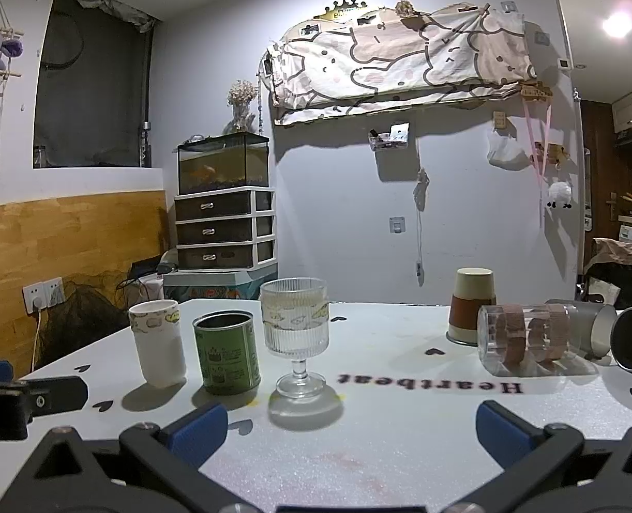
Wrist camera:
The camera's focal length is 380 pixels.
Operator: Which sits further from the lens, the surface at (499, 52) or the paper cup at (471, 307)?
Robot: the surface at (499, 52)
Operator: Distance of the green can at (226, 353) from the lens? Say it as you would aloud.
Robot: sixteen inches
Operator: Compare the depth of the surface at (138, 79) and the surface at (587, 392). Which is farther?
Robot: the surface at (138, 79)
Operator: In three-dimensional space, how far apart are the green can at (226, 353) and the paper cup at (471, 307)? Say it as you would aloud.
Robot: thirteen inches
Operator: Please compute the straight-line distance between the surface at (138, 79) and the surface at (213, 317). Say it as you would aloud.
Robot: sixty-three inches
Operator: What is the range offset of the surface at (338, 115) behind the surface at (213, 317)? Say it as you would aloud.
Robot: thirty-three inches
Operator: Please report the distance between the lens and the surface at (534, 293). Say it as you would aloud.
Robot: forty-seven inches
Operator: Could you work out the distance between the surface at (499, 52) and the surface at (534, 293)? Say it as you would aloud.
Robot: thirty-four inches
